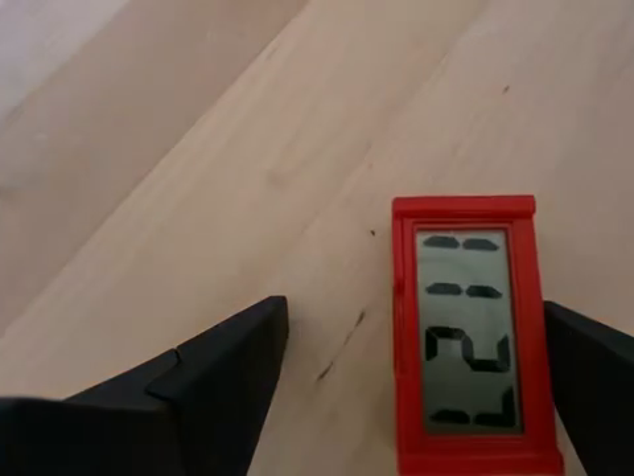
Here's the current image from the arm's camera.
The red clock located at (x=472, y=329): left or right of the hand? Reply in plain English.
Compared with the jaws, the red clock located at (x=472, y=329) is off to the right.
